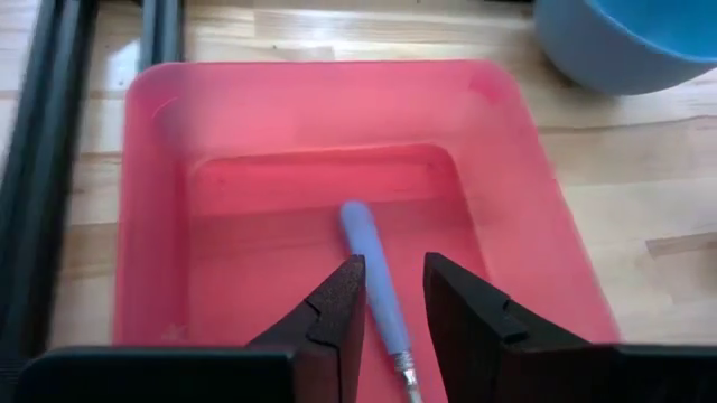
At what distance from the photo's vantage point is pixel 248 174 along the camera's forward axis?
214 mm

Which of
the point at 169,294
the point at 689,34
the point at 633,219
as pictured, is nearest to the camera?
the point at 169,294

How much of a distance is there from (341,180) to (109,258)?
0.131 metres

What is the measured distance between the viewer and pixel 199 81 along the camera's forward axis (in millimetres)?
165

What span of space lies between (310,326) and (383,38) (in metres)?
0.261

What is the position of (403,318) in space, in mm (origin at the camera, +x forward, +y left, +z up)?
(200, -23, -63)

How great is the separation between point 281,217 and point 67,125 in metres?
0.122

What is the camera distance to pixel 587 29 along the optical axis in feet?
0.768

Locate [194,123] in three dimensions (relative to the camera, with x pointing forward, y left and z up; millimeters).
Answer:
(185, 86, 42)

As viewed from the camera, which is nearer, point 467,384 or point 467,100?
point 467,384

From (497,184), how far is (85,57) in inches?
10.10

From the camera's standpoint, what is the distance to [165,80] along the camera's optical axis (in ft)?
0.519

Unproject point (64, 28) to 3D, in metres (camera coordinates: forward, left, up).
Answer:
(0.209, 0.173, 0.103)

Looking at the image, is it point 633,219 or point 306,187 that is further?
point 633,219

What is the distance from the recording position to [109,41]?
232 millimetres

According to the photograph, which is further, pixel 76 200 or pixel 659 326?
pixel 659 326

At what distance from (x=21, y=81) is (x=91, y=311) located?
0.452 feet

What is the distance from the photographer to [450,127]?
9.04 inches

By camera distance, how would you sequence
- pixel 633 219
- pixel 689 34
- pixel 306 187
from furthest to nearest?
pixel 689 34, pixel 633 219, pixel 306 187

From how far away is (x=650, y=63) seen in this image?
22.8 cm

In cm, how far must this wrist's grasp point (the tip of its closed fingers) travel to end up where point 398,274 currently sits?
10.2

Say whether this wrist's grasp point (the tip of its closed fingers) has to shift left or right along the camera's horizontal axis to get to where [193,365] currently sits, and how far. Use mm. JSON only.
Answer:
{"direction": "left", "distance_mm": 27}

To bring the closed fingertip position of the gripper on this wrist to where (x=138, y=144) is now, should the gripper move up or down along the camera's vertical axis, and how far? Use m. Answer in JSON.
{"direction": "up", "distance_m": 0.044}

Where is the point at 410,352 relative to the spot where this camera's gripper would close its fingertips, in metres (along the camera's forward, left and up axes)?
(0.076, -0.015, -0.057)

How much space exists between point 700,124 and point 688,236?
116mm

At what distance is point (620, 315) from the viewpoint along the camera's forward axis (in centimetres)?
22.4

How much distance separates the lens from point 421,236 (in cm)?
22.0
